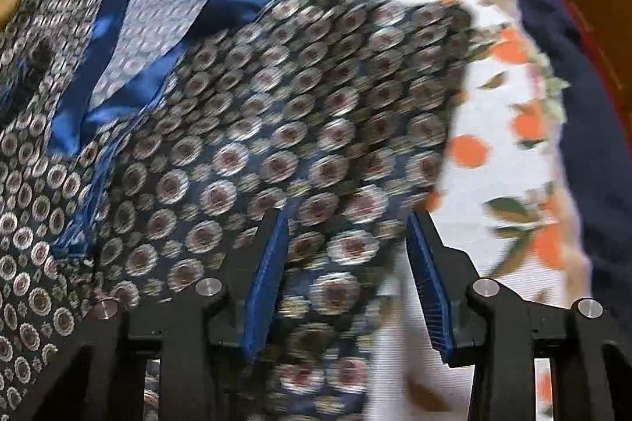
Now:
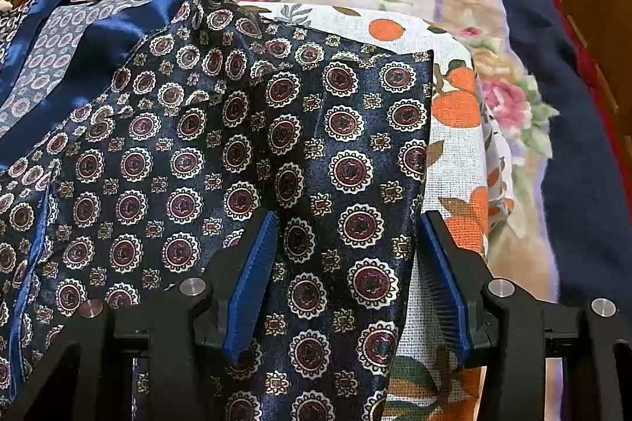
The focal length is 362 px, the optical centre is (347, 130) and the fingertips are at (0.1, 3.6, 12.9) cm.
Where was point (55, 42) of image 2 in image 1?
[151, 14]
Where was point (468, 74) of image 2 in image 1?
[511, 42]
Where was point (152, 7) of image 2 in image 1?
out of view
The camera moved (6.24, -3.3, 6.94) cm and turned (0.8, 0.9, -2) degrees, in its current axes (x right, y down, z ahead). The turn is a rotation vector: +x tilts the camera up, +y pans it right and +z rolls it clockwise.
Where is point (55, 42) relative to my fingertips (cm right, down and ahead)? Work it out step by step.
Same point in image 1: (151, 14)
Lens distortion: too large to triangulate
Depth by eye ≈ 21.0 cm
Right of the camera ≈ -23.1 cm
Down from the camera ≈ -7.0 cm
Offset = (right, down, depth) - fingertips = (-23.1, -7.0, 21.0) - (0.1, 3.6, 12.9) = (-23.2, -10.6, 8.1) cm
Between the fingers? no
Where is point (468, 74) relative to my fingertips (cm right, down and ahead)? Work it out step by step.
Same point in image 1: (511, 42)
Lens distortion: too large to triangulate
Depth by eye ≈ 18.2 cm
Right of the camera ≈ 6.4 cm
Down from the camera ≈ -3.0 cm
Offset = (right, down, depth) - fingertips = (6.4, -3.0, 18.2) - (0.1, 3.6, 12.9) = (6.3, -6.6, 5.3) cm
Between the fingers? no
